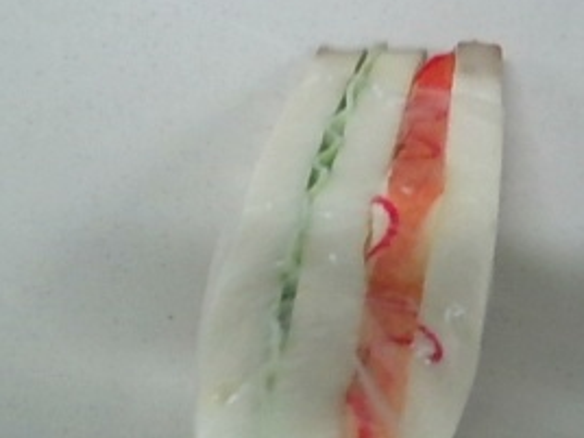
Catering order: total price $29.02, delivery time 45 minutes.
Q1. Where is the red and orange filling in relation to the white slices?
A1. The red and orange filling is between two of the white slices.

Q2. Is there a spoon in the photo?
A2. No, there is no spoon in view.

Q3. Now find how far the sandwich at (349,317) is from the surface at (504,345). (in centimeters)
A3. 8.9 centimeters.

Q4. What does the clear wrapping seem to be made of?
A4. Thin clear plastic

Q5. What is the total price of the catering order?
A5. The total price of the catering order is $29.02.

